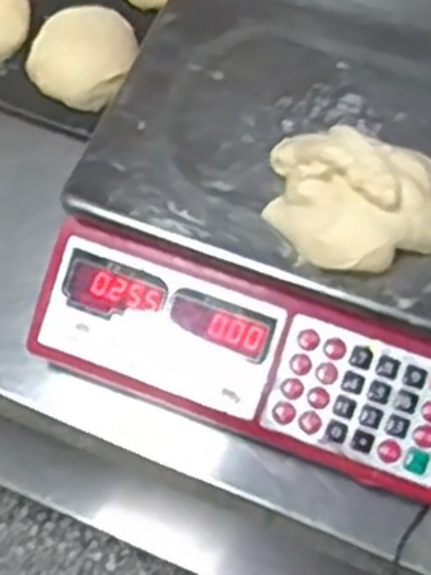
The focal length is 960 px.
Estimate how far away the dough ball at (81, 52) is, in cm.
78.8
